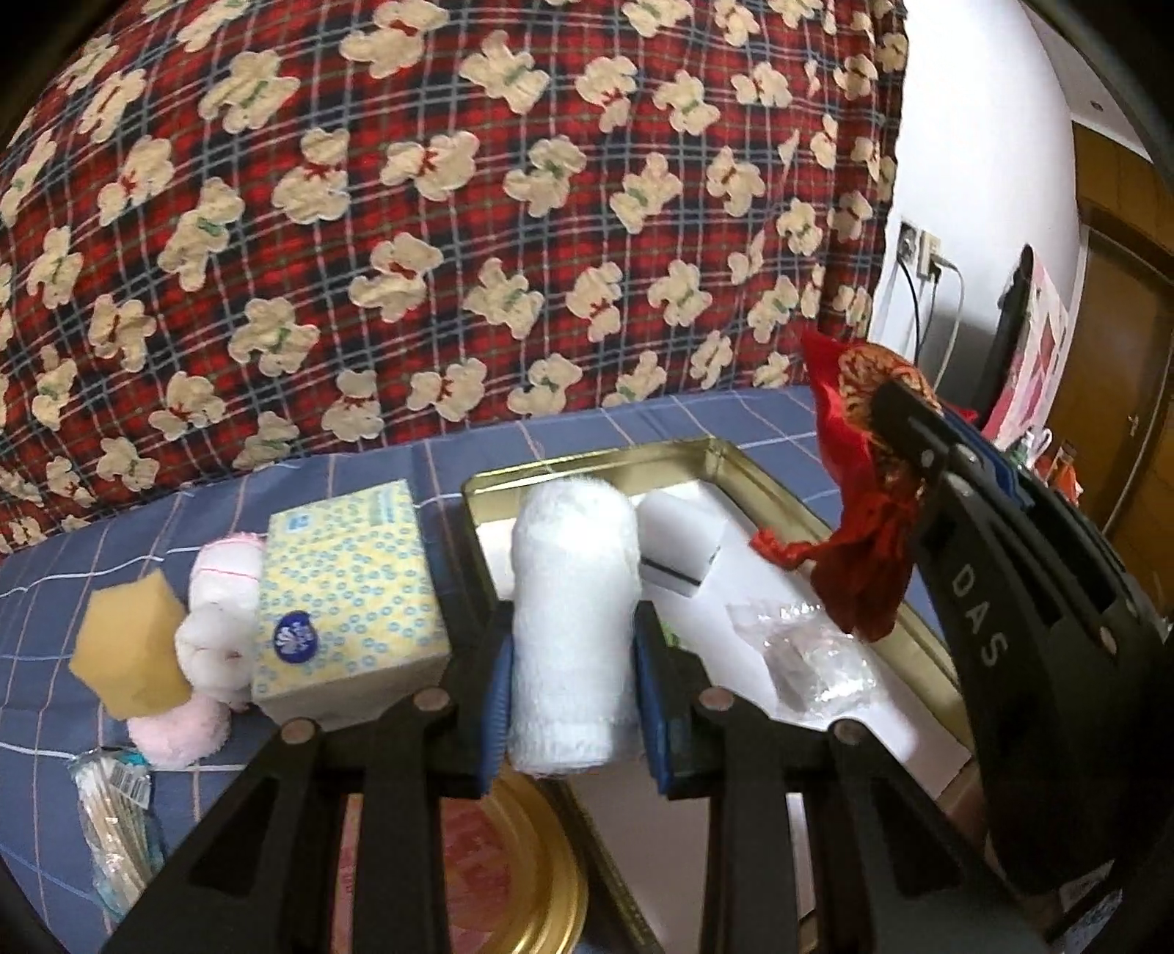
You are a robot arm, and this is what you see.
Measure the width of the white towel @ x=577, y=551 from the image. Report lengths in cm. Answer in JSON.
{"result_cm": 2.8}
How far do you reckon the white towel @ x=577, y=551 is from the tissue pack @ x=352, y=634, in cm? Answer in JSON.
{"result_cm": 11.7}
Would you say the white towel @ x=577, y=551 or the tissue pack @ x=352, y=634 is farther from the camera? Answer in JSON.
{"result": "tissue pack"}
